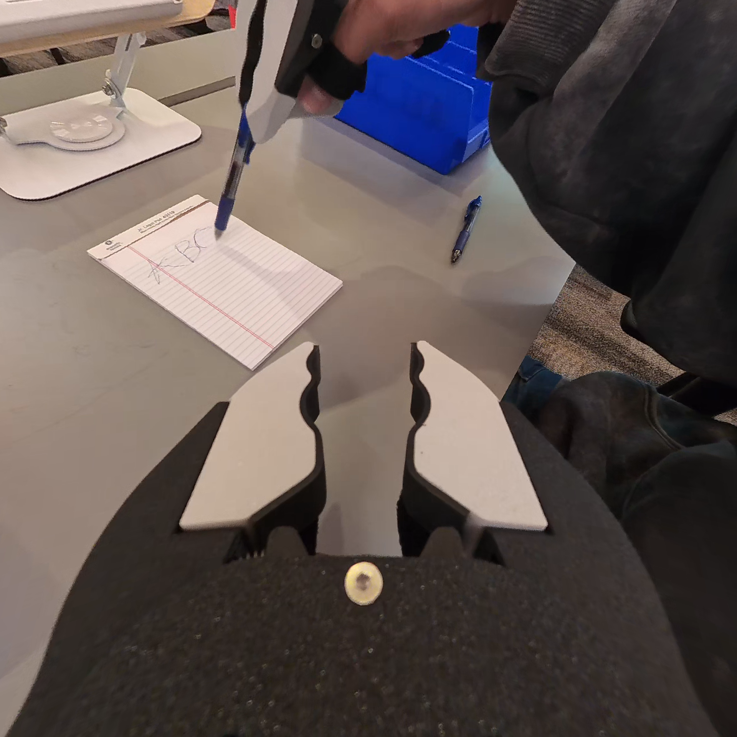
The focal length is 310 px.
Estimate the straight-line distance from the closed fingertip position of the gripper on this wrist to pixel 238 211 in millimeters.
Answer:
304

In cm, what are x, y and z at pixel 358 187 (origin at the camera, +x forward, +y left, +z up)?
(40.1, 1.3, 23.6)

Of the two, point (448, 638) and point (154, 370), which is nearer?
point (448, 638)

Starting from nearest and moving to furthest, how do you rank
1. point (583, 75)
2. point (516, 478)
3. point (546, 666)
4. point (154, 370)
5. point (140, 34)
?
point (546, 666)
point (516, 478)
point (583, 75)
point (154, 370)
point (140, 34)

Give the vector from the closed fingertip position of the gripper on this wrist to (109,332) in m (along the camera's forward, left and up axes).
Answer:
(0.114, 0.214, 0.020)

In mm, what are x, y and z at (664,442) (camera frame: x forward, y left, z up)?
(366, -351, -87)

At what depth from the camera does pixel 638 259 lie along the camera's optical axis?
25.5 cm

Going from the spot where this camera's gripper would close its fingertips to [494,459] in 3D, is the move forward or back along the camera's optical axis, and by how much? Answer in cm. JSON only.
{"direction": "back", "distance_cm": 6.9}

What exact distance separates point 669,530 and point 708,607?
57 millimetres

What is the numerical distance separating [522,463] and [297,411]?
0.196 feet

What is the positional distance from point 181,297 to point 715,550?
1.503ft

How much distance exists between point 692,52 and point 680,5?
23 mm

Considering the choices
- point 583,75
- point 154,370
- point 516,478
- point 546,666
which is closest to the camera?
point 546,666

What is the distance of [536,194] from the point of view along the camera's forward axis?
23.9 centimetres

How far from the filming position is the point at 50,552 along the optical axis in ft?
0.60

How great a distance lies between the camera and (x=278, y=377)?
0.336ft

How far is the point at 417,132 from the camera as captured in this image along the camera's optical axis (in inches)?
16.43

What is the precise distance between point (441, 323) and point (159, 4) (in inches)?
15.54

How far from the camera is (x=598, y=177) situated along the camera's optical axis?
21.2 centimetres

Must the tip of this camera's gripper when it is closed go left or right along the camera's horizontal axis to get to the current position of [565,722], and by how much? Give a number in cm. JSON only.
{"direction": "right", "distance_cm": 2.5}

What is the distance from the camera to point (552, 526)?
6.1cm

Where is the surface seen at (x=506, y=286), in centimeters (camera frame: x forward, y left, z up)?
(34.7, -15.5, 9.2)

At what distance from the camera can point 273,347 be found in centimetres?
26.9

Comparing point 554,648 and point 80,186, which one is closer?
point 554,648

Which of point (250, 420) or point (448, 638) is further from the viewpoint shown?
point (250, 420)

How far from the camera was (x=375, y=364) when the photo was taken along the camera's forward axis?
0.907 ft

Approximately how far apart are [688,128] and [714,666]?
316 millimetres
